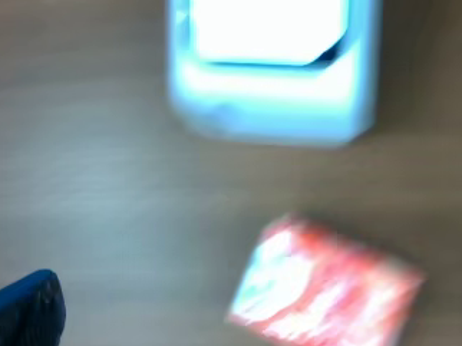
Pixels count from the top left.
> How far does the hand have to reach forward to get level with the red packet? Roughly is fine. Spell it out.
ten centimetres
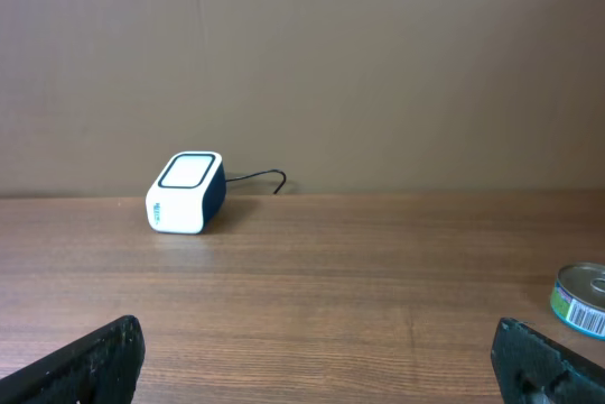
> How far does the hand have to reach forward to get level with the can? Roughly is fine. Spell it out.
nineteen centimetres
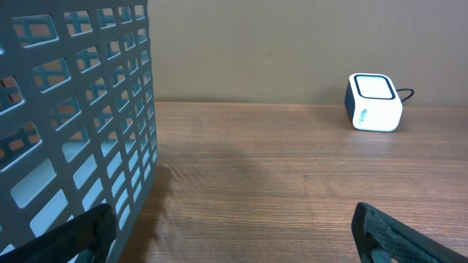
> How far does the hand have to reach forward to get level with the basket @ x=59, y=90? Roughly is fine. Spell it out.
six centimetres
